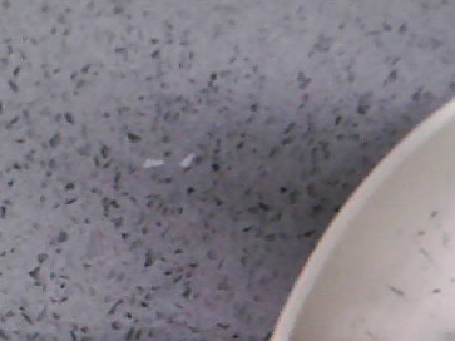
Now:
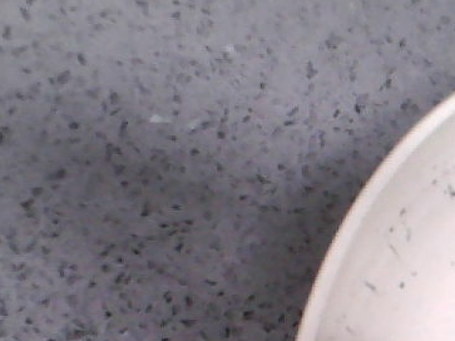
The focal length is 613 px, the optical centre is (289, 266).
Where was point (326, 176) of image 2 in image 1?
[335, 190]
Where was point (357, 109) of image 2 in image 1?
[361, 111]
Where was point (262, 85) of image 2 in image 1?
[253, 107]
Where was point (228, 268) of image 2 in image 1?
[240, 307]
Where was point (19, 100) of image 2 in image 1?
[16, 171]
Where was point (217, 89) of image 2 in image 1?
[206, 120]
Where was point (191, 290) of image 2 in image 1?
[204, 335]
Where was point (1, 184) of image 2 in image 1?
[10, 257]
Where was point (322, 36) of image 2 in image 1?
[312, 40]
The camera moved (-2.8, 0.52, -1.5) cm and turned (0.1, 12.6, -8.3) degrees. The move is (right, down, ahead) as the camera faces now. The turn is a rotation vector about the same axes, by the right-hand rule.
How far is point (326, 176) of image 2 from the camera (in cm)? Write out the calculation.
Same point in image 1: (335, 190)
Lens distortion: small
Corrected for the turn = (335, 190) rotated by (-0.1, -12.6, 8.3) degrees = (211, 188)
Disparity in x = 211 - 326 = -115 px
Pixels from centre = 211 - 289 = -78 px
Depth = (focal length * move right - pixels from centre * move ahead) / disparity = (613 * (-2.8) - (-78) * (-1.5)) / (-115) = (-1716.4 - 117) / (-115) = -1833.4 / (-115) = 15.9 cm
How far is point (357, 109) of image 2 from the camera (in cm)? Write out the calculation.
Same point in image 1: (361, 111)
Lens distortion: small
Corrected for the turn = (361, 111) rotated by (-0.1, -12.6, 8.3) degrees = (248, 115)
Disparity in x = 248 - 357 = -109 px
Pixels from centre = 248 - 289 = -41 px
Depth = (focal length * move right - pixels from centre * move ahead) / disparity = (613 * (-2.8) - (-41) * (-1.5)) / (-109) = (-1716.4 - 61.5) / (-109) = -1777.9 / (-109) = 16.3 cm
